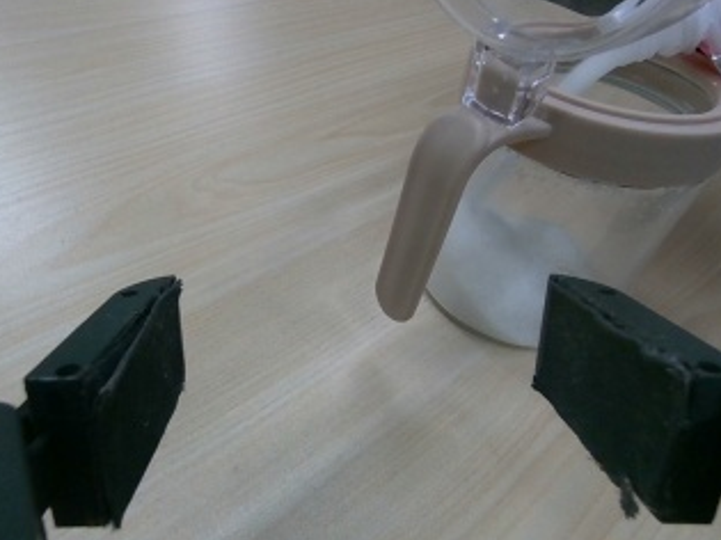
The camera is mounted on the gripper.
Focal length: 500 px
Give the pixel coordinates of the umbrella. Not found
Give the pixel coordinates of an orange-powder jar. Not visible
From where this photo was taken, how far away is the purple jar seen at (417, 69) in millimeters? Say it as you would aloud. Can't see any purple jar
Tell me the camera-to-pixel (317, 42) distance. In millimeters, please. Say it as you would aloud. Three hundred eighty-five millimetres
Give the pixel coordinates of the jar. (571, 223)
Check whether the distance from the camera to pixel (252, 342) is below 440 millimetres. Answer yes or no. Yes
